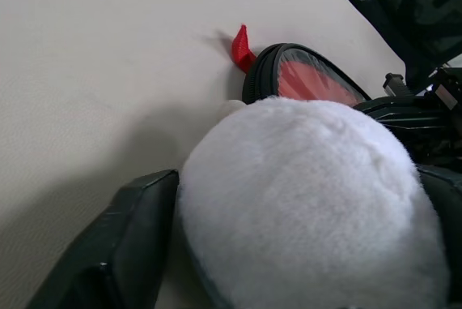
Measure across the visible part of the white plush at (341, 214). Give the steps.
True span ≈ 6.6 cm
Edge pixels: (180, 214), (437, 214)
Span in pixels = 437 - 180 = 257 px
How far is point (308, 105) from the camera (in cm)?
9.1
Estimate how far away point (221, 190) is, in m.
0.079
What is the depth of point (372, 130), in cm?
8.8
